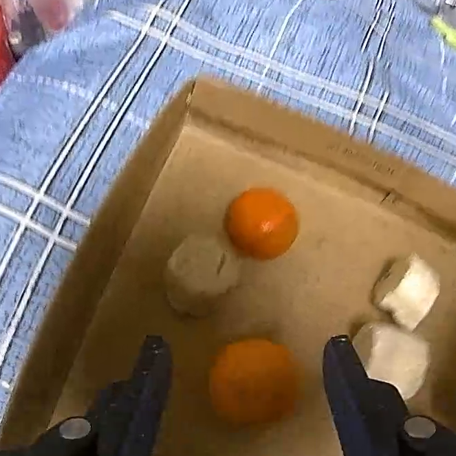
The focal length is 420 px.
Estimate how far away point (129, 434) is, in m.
0.08
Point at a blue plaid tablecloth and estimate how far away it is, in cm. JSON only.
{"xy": [250, 48], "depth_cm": 27.3}
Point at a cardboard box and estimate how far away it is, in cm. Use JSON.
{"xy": [340, 148], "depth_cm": 22.4}
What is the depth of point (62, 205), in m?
0.19
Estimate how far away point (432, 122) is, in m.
0.28
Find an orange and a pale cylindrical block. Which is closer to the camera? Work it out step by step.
Orange: pixel (254, 382), depth ≈ 13.7 cm
Pale cylindrical block: pixel (200, 273), depth ≈ 16.0 cm
Compare the depths: 13.7 < 16.0
Closer to the camera: orange
